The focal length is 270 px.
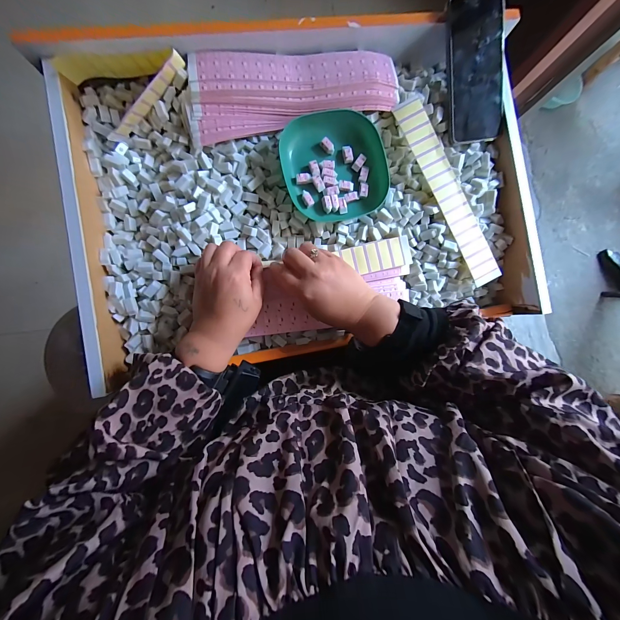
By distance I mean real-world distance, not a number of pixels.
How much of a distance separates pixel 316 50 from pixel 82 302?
42.3cm

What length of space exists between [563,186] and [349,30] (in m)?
1.243

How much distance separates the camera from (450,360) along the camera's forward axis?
0.276 metres

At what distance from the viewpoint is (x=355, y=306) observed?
0.979 ft

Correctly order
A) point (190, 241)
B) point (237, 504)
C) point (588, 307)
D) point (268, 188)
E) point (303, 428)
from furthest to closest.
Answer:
point (588, 307) > point (268, 188) > point (190, 241) > point (303, 428) > point (237, 504)

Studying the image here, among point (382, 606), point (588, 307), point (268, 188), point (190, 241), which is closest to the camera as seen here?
point (382, 606)

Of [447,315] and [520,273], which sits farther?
[520,273]

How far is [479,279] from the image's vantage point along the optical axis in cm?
37.7

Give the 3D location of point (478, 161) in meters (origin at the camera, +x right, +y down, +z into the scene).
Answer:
(0.237, -0.209, 0.379)

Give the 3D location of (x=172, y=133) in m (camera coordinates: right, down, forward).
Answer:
(-0.180, -0.232, 0.353)

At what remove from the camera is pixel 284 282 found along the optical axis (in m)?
0.308

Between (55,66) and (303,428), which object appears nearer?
(303,428)

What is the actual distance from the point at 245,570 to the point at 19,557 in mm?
211

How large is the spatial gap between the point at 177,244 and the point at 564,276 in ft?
4.520

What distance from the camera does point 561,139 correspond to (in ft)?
3.572

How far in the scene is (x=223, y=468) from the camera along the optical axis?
0.710 ft

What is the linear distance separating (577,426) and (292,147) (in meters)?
0.401

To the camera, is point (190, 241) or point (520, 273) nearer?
point (190, 241)

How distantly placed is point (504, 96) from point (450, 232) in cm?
19.2

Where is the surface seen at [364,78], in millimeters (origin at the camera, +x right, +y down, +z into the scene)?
(70, -300, 349)

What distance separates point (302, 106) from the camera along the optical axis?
35.1cm

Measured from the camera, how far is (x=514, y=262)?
394 millimetres

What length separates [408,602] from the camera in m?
0.139
